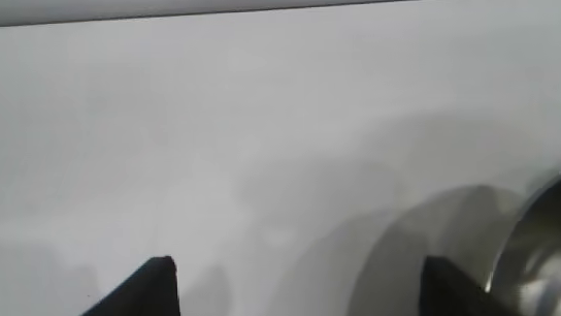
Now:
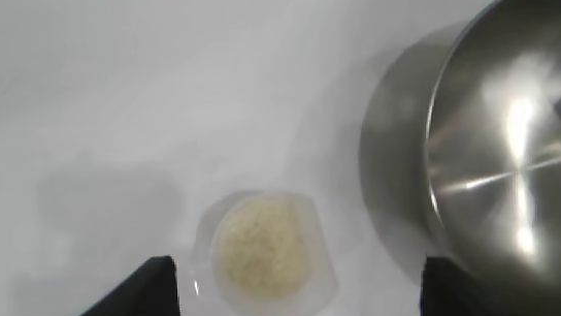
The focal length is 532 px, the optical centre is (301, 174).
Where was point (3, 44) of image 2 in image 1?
out of view
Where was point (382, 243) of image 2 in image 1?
out of view
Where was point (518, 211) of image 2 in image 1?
out of view
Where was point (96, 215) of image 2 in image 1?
out of view
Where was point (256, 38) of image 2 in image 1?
[180, 245]
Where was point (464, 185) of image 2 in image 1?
out of view
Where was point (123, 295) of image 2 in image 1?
on the gripper
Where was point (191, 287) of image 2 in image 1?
out of view
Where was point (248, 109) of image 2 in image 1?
out of view
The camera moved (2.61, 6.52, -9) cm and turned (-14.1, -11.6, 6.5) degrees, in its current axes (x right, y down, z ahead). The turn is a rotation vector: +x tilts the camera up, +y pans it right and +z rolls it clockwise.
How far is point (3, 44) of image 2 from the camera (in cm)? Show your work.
In image 1: out of view, so can't triangulate
Depth by eye ~ 33.4 cm
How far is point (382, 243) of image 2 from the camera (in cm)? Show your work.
In image 1: out of view, so can't triangulate
Depth by eye ~ 36.9 cm
